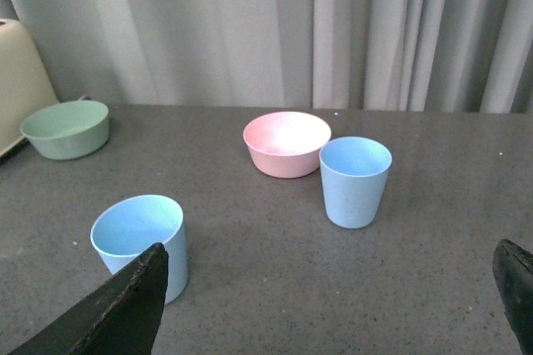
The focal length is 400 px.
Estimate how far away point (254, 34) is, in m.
0.65
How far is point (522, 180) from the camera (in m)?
0.53
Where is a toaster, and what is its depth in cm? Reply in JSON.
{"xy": [16, 89], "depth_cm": 60.3}
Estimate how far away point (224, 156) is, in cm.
58.5
